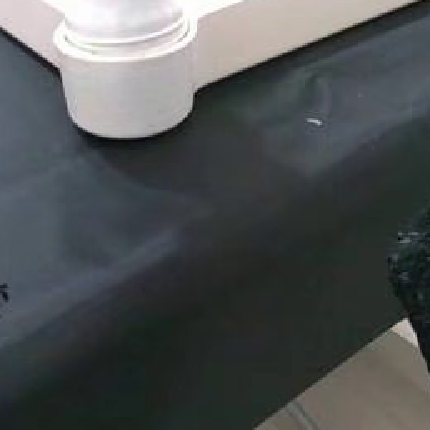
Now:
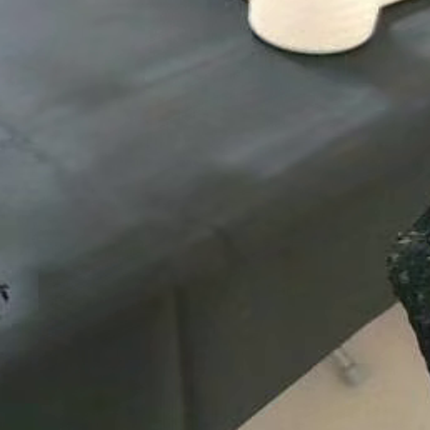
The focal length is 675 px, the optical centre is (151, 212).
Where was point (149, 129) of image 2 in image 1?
out of view
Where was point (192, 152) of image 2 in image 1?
out of view
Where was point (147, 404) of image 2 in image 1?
out of view
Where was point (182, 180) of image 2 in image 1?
out of view
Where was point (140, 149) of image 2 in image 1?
out of view
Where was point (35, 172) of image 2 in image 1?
out of view
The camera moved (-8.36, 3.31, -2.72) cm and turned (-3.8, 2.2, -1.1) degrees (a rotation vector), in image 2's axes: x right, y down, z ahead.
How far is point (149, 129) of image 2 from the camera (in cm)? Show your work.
In image 1: out of view, so can't triangulate
Estimated depth ~ 23.4 cm
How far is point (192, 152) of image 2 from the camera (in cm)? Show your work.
In image 1: out of view, so can't triangulate
Estimated depth ~ 22.5 cm
